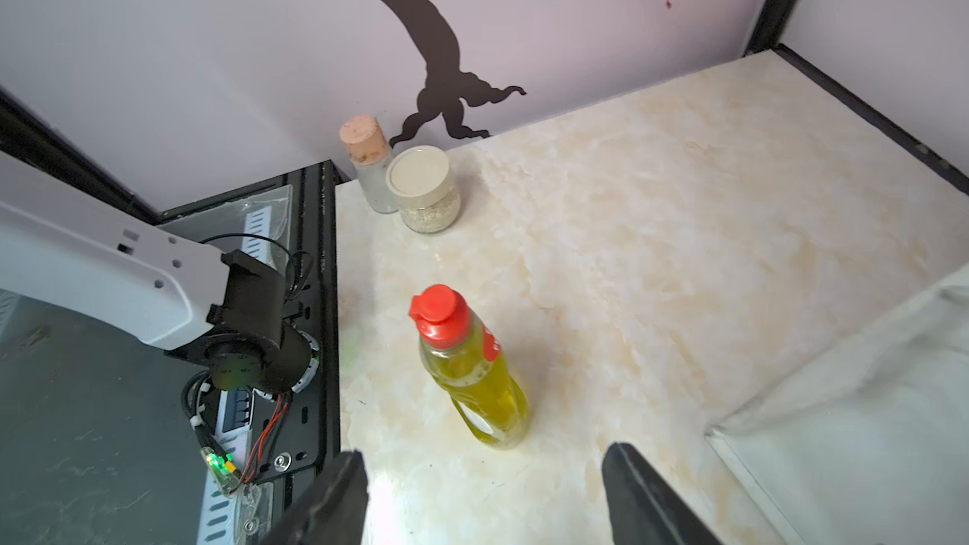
Which of the red cap at (441, 317) or the cream-lidded jar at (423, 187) could the wrist camera touch with a shorter straight move?
the red cap

Suppose a cable pulls the cream-lidded jar and the red cap at (441, 317) toward the lens at the same speed. Does the red cap at (441, 317) arrive first?
yes

After turning the picture upside down, would the cream-lidded jar end up nearer the top edge than the red cap at (441, 317)?
no

